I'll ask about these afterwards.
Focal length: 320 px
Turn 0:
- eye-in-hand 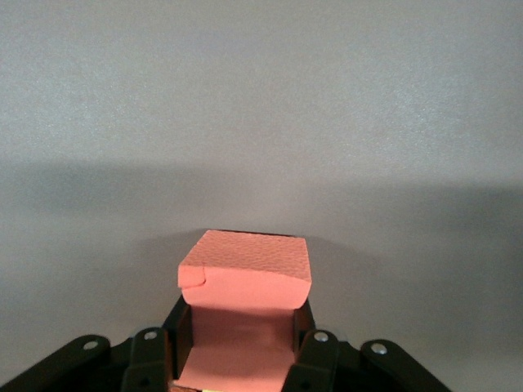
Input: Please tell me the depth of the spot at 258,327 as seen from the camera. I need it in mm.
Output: 142 mm or so.
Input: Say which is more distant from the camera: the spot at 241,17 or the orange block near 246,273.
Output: It would be the spot at 241,17.
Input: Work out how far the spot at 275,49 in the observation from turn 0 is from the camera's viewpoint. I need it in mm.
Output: 186 mm.
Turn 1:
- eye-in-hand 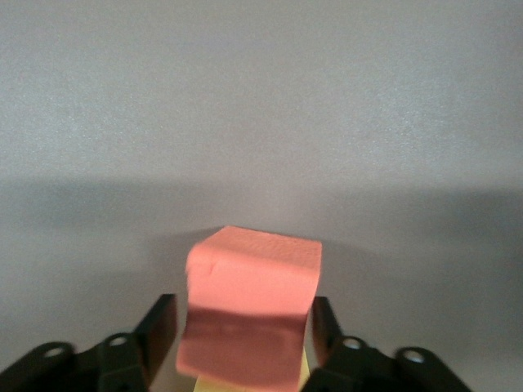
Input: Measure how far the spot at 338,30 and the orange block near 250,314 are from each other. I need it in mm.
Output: Just about 166 mm.
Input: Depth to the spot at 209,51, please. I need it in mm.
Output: About 188 mm from the camera.
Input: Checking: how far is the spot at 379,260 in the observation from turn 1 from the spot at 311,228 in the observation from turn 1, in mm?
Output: About 49 mm apart.
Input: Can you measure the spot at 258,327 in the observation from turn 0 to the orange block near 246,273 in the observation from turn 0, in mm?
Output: They're about 26 mm apart.
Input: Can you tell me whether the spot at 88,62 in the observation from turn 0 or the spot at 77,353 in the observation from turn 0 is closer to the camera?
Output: The spot at 77,353 in the observation from turn 0, it seems.
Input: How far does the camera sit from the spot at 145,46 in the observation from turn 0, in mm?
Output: Its depth is about 186 mm.
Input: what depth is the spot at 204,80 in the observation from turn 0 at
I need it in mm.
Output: It's roughly 189 mm from the lens.
